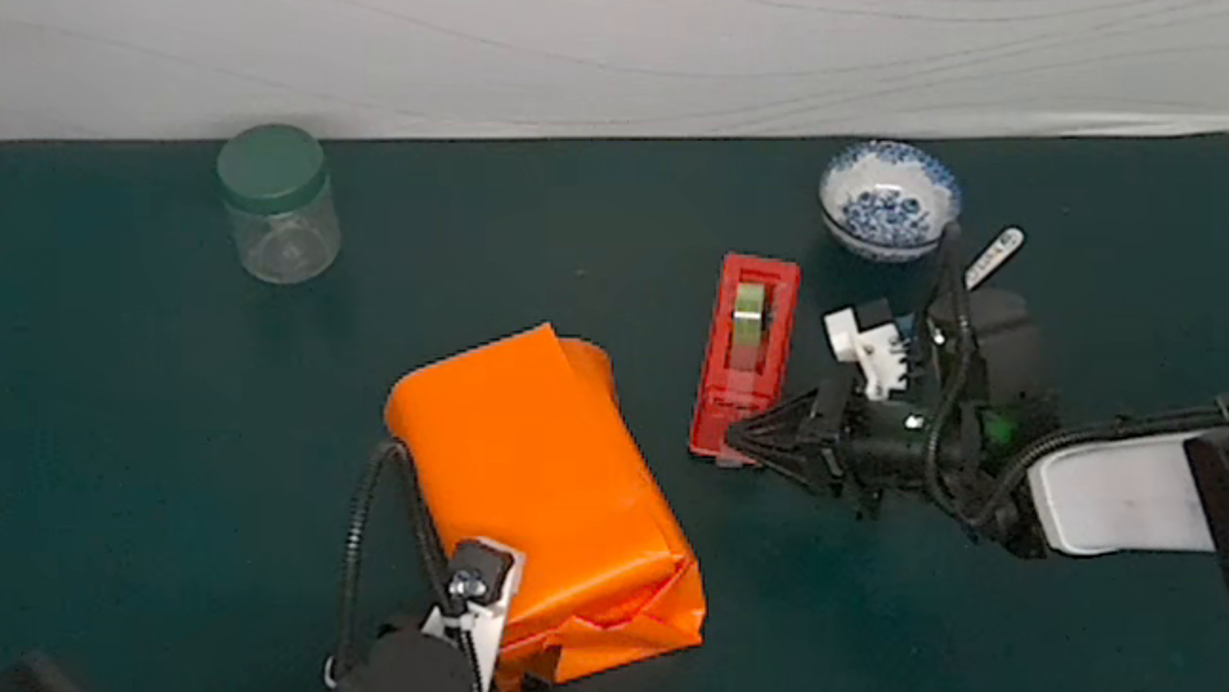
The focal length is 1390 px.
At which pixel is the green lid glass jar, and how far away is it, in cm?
(276, 179), 107.7 cm
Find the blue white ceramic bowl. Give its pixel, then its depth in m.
(882, 202), 1.183 m
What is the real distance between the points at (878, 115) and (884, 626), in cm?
49.8
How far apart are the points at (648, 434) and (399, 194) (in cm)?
31.8
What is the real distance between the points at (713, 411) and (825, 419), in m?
0.11
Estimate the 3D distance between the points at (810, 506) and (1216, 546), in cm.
35.8
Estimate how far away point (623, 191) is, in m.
1.14
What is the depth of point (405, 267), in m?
1.15
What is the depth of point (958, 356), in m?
0.82
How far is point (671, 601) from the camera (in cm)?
91.6
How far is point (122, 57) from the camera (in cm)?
119.8
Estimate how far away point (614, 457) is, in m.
0.95
